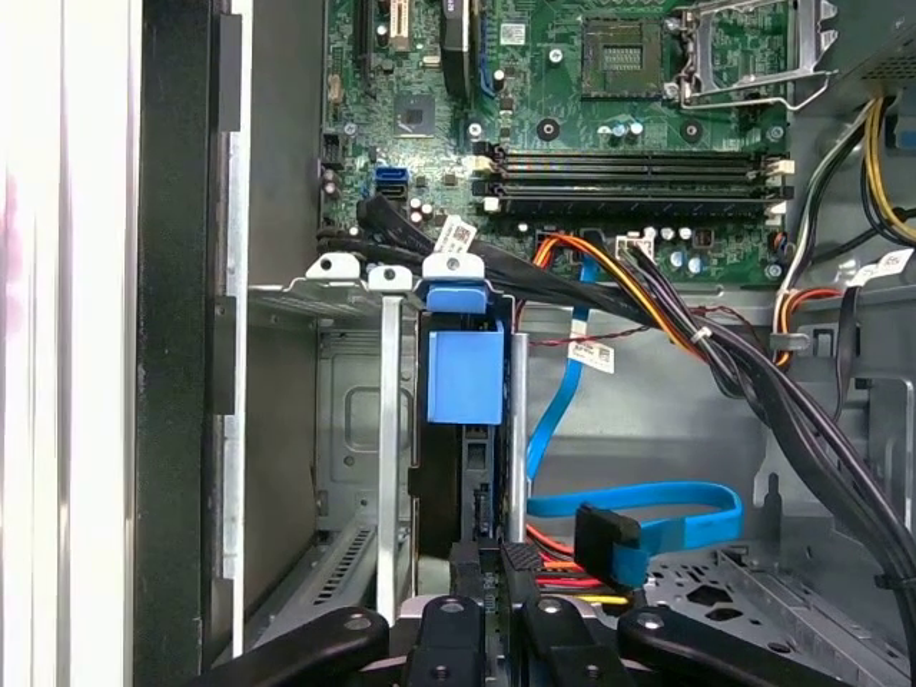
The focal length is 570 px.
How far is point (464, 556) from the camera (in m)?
0.152
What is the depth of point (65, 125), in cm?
33.0
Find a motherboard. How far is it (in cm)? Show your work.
Location: (603, 86)
Opposite edges: (323, 132), (788, 146)
Apparent size = sqrt((788 - 323)**2 + (146 - 132)**2) = 465 px
Physical size ~ 24.7 cm
Depth = focal length * physical size / apparent size = 570 * 24.7 / 465 = 30.3 cm
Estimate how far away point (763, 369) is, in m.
0.229
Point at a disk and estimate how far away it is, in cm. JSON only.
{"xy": [465, 428], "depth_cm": 16.6}
